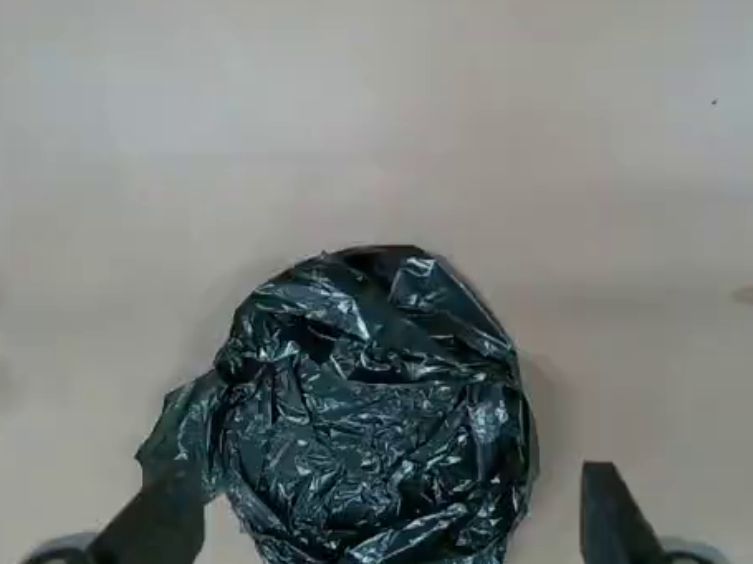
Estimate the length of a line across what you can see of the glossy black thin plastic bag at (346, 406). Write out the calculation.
True size ≈ 32.9 cm
Edge pixels: (234, 320), (511, 533)
Apparent size = √((511 − 234)² + (533 − 320)²) = 349 px
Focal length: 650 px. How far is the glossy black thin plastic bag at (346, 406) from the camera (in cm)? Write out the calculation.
Depth = focal length × true size ÷ apparent size = 650 × 32.9 ÷ 349 = 61.3 cm
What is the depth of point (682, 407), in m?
0.639
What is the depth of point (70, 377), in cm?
65.4
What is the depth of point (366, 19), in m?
0.580
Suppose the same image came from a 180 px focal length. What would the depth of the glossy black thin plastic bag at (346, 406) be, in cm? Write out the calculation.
Depth = focal length × true size ÷ apparent size = 180 × 32.9 ÷ 349 = 17.0 cm
